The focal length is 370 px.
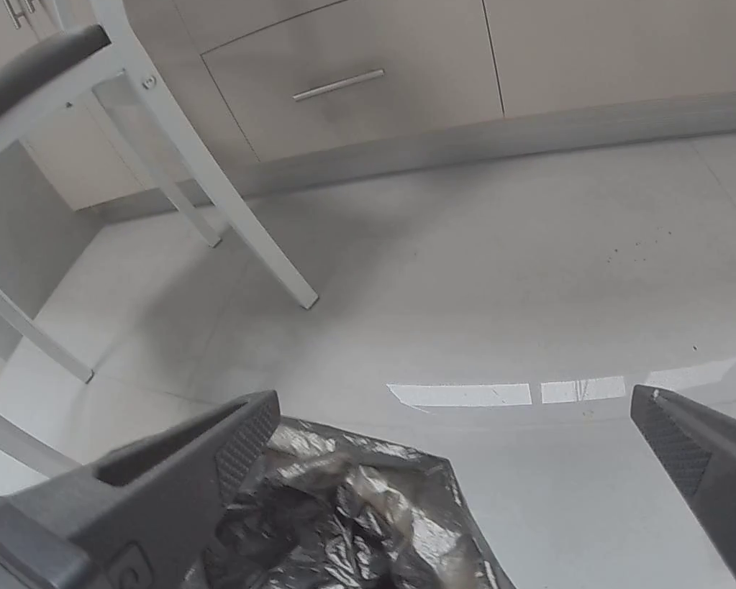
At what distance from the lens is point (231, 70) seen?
526 millimetres

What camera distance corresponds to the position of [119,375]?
63.7 centimetres

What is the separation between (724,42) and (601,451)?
544mm

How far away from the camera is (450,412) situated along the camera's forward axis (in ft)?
1.281

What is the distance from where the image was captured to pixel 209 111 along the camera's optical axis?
0.607 metres

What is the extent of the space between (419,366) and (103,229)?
46.07 inches

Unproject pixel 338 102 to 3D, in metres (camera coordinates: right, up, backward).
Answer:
(-0.055, 0.293, -0.532)

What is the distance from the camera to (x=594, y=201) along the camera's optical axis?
1.524ft

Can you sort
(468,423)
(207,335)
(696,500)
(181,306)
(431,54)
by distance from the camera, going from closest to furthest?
1. (696,500)
2. (468,423)
3. (431,54)
4. (207,335)
5. (181,306)

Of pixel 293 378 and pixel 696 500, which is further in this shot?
pixel 293 378

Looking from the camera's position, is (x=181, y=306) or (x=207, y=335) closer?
(x=207, y=335)

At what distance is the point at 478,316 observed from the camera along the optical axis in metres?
0.443

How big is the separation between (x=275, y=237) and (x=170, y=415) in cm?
35.4

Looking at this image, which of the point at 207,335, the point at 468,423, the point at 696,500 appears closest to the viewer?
the point at 696,500

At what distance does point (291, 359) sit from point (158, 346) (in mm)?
293

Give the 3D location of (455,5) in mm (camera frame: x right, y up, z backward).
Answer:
(98, 358, -365)

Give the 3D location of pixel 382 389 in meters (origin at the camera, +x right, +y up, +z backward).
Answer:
(0.015, -0.110, -0.439)

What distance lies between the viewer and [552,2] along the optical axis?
0.325 metres

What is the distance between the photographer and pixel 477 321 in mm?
439

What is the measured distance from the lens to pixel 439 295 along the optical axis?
1.592 feet

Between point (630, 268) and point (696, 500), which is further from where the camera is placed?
point (630, 268)

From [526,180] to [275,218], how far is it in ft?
1.623

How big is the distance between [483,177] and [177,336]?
0.598m
